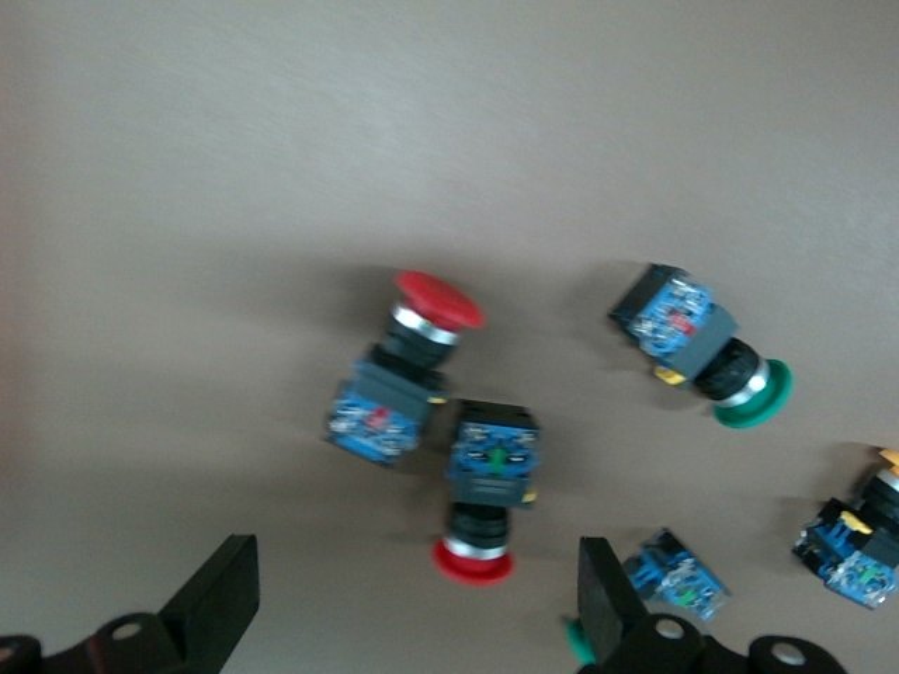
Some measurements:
Prompt: How far forward is the red cap at (431, 298), measured from the fingertips along where the gripper points in meters?
Response: Approximately 0.058 metres

Prompt: Tell me the horizontal and vertical moves to align the end effector with the red cap at (431, 298). Give it in meters.
Response: 0.002 metres right, 0.075 metres up

